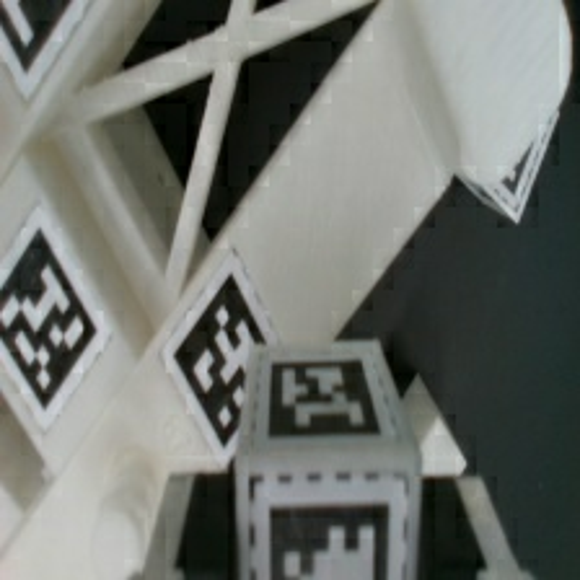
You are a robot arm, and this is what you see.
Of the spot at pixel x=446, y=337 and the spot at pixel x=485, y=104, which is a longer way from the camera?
spot at pixel x=446, y=337
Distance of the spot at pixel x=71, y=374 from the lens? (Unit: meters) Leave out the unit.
0.110
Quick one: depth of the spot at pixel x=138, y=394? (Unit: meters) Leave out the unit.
0.111
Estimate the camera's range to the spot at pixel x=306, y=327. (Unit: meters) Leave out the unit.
0.113
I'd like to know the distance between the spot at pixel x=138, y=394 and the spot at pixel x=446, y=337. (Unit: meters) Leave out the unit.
0.164
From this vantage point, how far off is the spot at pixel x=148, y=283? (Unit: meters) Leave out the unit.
0.116
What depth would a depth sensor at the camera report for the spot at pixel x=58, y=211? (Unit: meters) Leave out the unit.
0.104
